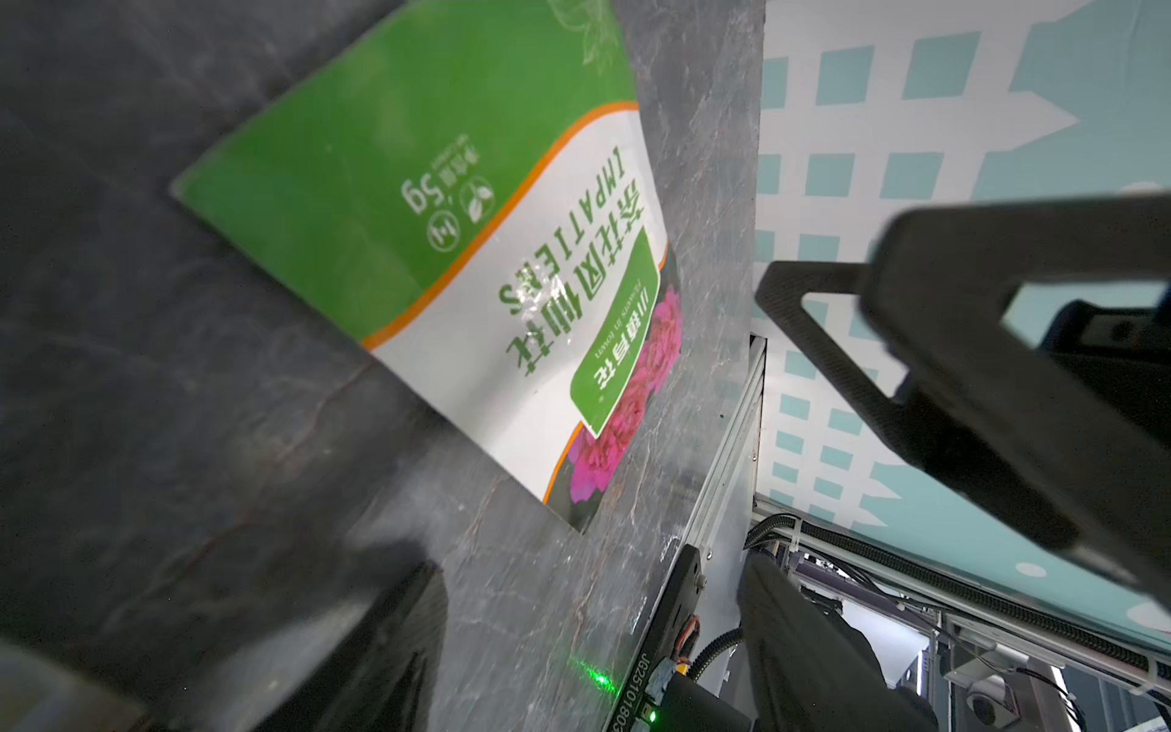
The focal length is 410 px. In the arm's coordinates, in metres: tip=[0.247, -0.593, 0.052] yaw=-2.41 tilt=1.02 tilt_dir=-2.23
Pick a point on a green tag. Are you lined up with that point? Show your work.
Green tag: pixel (604, 372)
Going straight down, the gripper lands at: (485, 531)
Gap right in the picture ≈ 0.052 m
Gap up in the picture ≈ 0.028 m
Picture right, in the arm's axes = (cos(yaw), sin(yaw)) = (cos(-2.41), sin(-2.41)) = (-0.744, -0.668)
Picture up, in the arm's axes = (-sin(yaw), cos(yaw)) = (0.668, -0.744)
Move = gap right × picture right + gap up × picture up = 0.052 × (-0.744, -0.668) + 0.028 × (0.668, -0.744) = (-0.020, -0.056) m
Target = tip + move = (0.247, -0.593) + (-0.020, -0.056) = (0.227, -0.649) m
Distance to move = √((-0.020)² + (-0.056)²) = 0.059 m
Lined up (within 0.02 m)? 0.059 ≥ 0.02, so no
